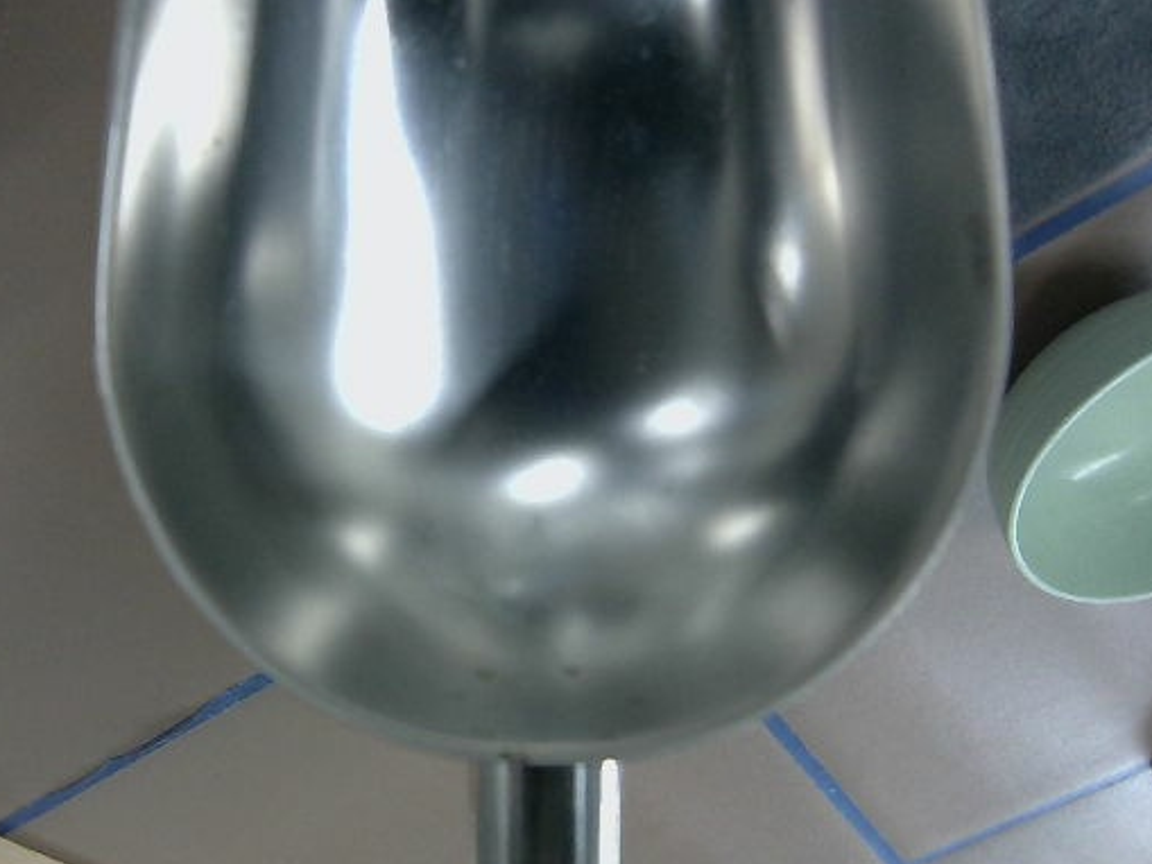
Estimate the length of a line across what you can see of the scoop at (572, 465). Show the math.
Actual size: about 9.9 cm
Opposite edges: (123, 465), (972, 465)
Apparent size = 972 - 123 = 849 px
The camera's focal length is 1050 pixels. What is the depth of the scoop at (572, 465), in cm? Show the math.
Distance from the camera = focal length * actual size / apparent size = 1050 * 9.9 / 849 = 12.2 cm
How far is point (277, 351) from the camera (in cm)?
11.5
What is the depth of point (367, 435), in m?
0.114
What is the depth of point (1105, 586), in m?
0.431
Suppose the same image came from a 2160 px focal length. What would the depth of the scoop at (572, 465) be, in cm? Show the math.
Distance from the camera = focal length * actual size / apparent size = 2160 * 9.9 / 849 = 25.2 cm
